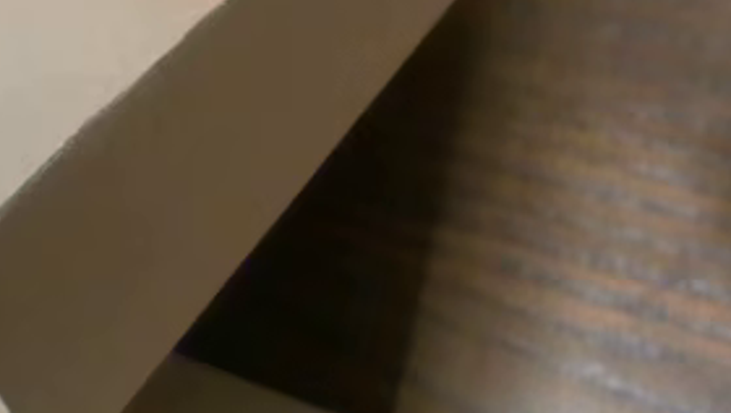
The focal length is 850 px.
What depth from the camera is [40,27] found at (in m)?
0.19

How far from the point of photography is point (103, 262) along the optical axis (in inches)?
4.30

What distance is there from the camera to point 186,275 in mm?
123

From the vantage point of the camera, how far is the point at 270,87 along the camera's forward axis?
0.420 ft

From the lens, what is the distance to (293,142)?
0.14 meters

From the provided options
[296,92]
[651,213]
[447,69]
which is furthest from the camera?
[447,69]

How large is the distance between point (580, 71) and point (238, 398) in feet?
0.33

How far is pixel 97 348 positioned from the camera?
111mm

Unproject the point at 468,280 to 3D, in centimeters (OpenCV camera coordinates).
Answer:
(2.2, 1.6, 18.3)

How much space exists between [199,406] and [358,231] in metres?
0.06

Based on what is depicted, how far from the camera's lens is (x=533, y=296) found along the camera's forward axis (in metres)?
0.18

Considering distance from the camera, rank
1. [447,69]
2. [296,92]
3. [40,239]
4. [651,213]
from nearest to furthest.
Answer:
1. [40,239]
2. [296,92]
3. [651,213]
4. [447,69]

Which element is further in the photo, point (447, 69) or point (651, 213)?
point (447, 69)

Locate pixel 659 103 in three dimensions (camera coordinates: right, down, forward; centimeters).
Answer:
(5.7, -2.0, 17.0)

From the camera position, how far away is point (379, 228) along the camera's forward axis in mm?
194

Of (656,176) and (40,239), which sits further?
(656,176)

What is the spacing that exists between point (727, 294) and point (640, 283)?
15 mm

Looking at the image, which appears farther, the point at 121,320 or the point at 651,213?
the point at 651,213

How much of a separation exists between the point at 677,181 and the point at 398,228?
60 mm

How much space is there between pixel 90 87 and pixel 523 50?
9.1 centimetres

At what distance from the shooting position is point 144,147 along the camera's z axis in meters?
0.11

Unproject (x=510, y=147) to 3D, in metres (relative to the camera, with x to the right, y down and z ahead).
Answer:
(0.031, -0.012, 0.183)

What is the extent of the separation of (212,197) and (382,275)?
76 millimetres
